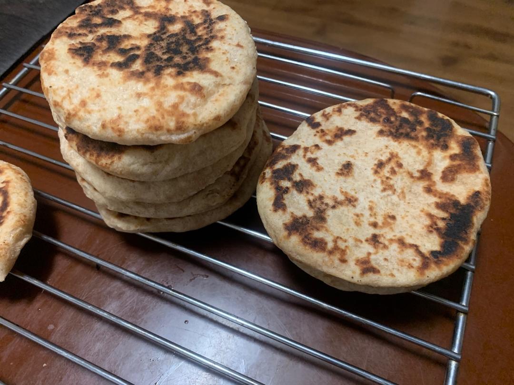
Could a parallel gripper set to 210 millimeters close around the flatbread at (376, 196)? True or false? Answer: true
